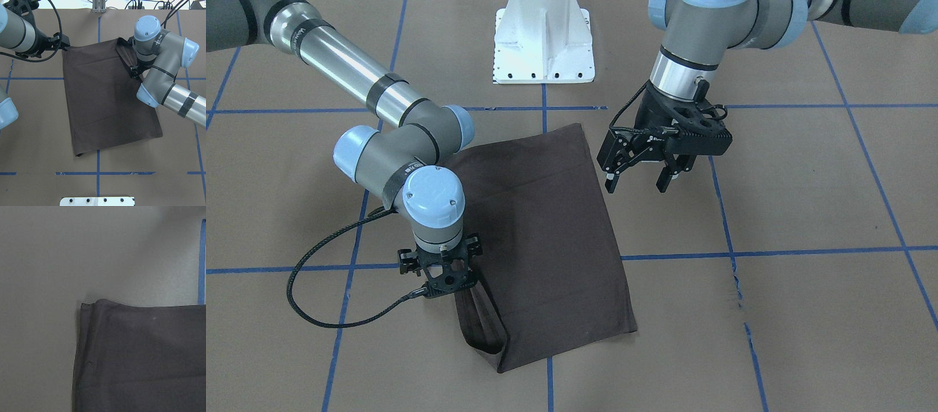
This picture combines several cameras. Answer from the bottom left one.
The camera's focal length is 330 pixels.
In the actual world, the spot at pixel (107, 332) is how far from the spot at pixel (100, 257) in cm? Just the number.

11.1

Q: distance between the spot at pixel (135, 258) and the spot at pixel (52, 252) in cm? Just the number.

11.8

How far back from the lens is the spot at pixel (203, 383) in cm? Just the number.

42.9

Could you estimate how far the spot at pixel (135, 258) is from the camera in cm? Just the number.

47.9

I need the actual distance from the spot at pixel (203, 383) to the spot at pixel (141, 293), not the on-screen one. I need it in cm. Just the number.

14.8

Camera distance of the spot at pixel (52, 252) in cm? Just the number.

45.7

